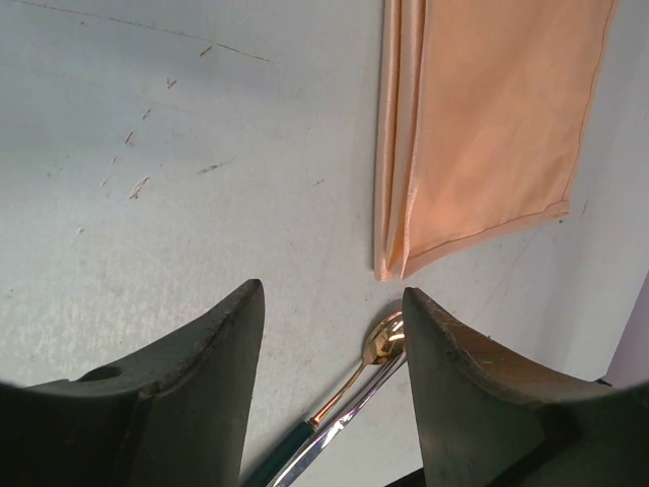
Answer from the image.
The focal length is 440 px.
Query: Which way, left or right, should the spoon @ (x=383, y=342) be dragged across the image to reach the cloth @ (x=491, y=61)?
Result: right
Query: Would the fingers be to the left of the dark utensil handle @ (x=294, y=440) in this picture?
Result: No
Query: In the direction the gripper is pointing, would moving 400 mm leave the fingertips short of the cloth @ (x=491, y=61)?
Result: No
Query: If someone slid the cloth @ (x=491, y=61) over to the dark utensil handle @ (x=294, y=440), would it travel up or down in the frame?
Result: down
